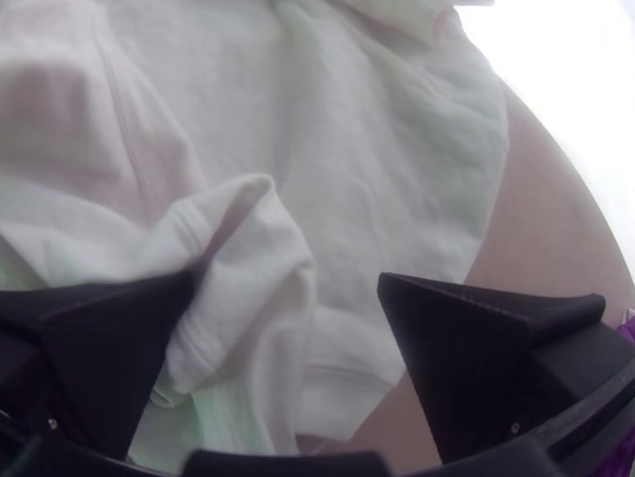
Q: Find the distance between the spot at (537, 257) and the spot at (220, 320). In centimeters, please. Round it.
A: 19 cm.
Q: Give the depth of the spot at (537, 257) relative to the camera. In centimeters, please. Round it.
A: 16 cm.
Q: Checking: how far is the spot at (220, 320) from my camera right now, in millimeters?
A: 96 mm.
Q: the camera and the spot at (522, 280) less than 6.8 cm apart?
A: No.
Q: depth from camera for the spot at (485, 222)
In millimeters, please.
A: 157 mm.
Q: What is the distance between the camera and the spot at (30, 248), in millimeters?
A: 75 mm.
